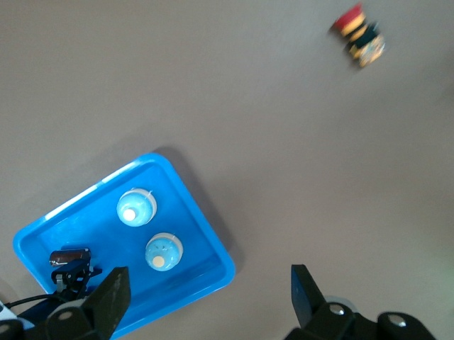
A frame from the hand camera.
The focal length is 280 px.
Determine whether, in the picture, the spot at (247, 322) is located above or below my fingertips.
below
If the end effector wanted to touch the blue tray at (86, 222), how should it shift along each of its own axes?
left: 24.1 centimeters, down: 7.0 centimeters, forward: 32.0 centimeters
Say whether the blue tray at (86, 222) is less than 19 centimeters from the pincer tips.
no
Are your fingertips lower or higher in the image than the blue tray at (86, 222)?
lower
